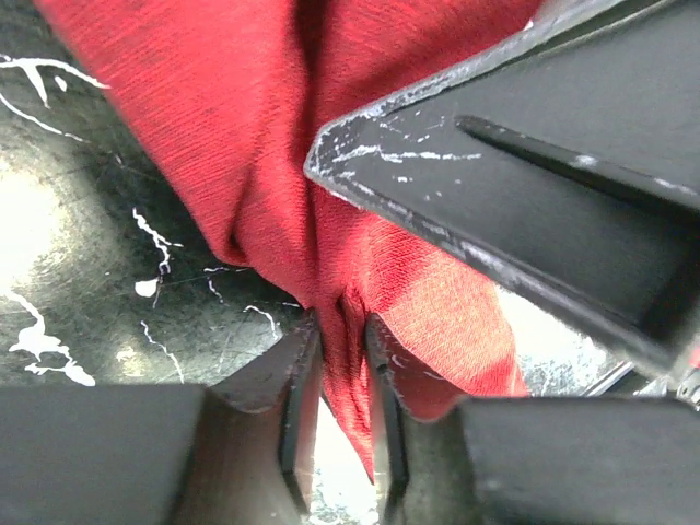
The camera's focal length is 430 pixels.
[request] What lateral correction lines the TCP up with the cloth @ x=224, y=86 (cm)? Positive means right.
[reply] -2.9
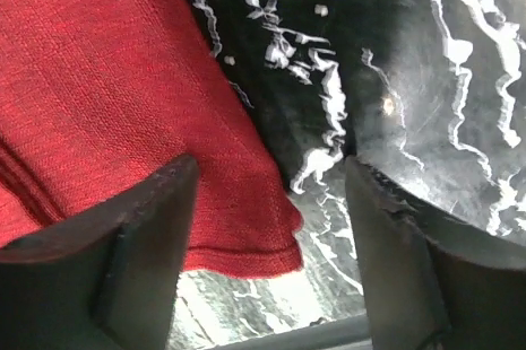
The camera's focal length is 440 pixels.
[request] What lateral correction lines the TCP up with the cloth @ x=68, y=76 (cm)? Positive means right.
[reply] -5.9
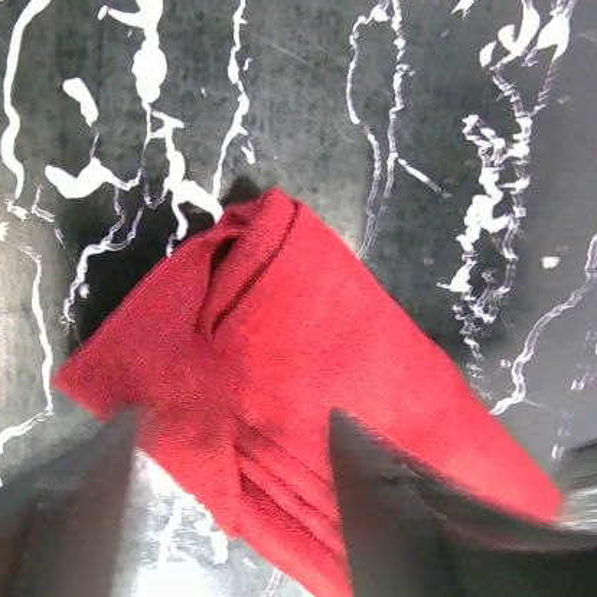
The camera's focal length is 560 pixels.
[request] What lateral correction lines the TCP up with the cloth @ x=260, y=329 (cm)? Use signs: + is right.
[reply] +0.7
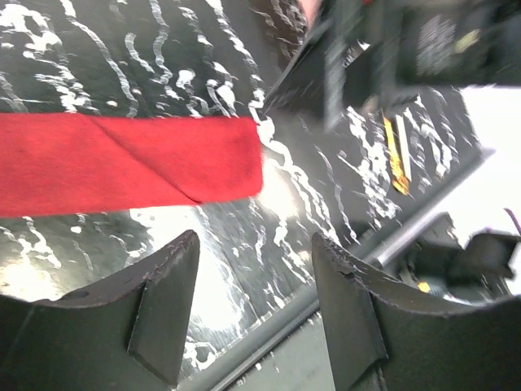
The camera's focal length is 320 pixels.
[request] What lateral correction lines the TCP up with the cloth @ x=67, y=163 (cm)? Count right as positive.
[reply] -16.6
